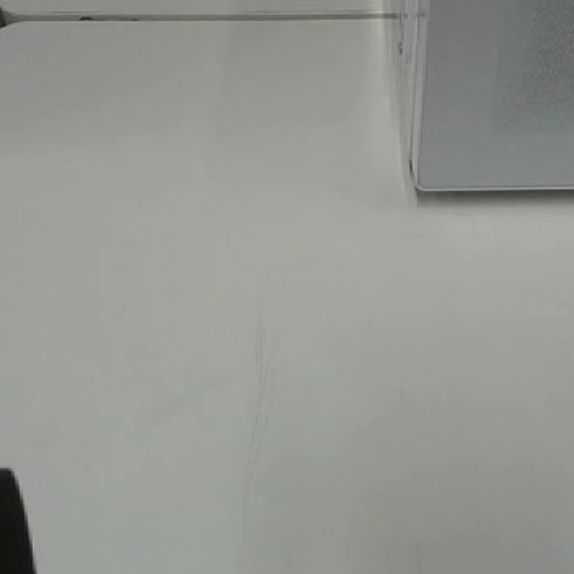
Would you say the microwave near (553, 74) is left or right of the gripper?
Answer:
Right.
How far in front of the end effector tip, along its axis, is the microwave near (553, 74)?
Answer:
About 387 millimetres.
